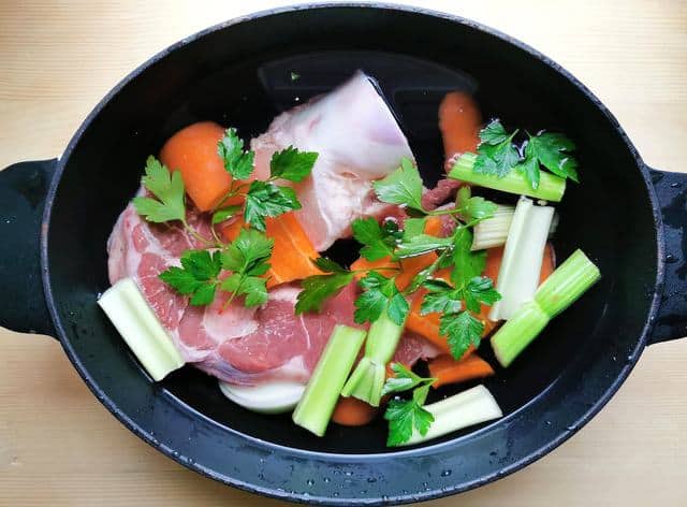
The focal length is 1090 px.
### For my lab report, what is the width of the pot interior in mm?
291 millimeters

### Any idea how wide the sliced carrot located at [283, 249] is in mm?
31 millimeters

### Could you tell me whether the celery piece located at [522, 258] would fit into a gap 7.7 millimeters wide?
no

